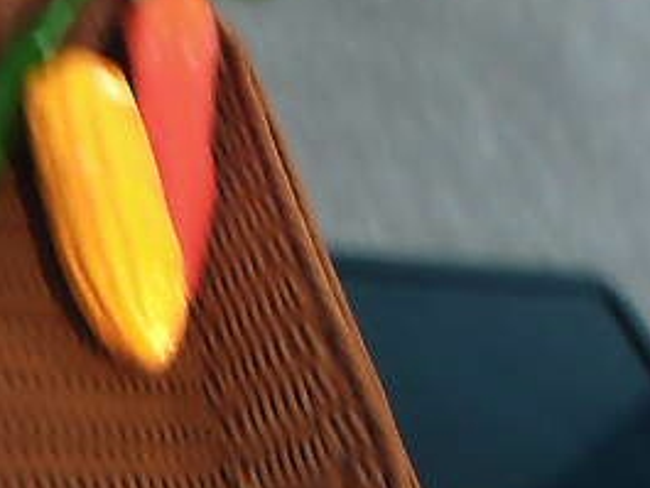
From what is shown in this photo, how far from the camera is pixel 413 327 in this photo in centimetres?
53.2

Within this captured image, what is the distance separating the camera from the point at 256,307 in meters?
0.432

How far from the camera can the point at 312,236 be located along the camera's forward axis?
1.437ft

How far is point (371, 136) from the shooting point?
2.108 ft

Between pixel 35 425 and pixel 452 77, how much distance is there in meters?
0.449

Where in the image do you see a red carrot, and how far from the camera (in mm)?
(177, 72), 458 mm

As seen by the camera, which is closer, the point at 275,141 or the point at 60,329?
the point at 60,329

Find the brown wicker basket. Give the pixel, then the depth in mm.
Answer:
(69, 457), 371 mm

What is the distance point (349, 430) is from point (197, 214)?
11.6 cm

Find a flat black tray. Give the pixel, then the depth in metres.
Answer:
[521, 393], 0.541 metres

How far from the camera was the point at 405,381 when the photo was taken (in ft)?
1.644

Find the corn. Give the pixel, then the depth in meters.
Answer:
[109, 207], 0.399 meters

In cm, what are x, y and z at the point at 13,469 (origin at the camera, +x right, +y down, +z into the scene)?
(-10.2, 7.4, 35.7)

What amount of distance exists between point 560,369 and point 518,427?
61 millimetres

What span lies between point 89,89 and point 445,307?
216mm

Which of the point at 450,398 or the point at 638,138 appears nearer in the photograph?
the point at 450,398

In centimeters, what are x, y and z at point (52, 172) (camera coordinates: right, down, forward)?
(-10.0, -2.6, 41.2)

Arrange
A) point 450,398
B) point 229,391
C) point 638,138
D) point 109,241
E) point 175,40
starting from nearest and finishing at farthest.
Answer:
point 109,241 → point 229,391 → point 175,40 → point 450,398 → point 638,138

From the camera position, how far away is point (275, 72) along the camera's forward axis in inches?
25.08

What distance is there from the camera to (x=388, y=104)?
0.678 metres

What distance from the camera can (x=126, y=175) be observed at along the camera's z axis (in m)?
0.411
